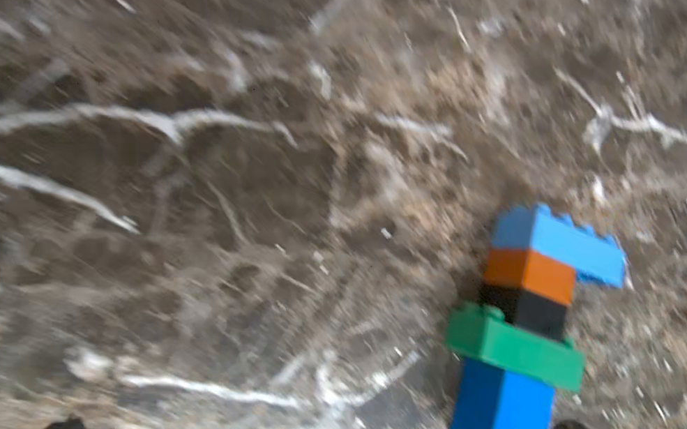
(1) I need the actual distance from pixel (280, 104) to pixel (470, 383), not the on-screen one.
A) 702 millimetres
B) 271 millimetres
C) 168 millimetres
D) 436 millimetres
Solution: C) 168 millimetres
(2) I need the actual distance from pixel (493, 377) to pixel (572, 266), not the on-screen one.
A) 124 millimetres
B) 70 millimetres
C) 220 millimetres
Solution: B) 70 millimetres
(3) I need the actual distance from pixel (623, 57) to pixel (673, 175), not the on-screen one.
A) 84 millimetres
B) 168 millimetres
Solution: A) 84 millimetres
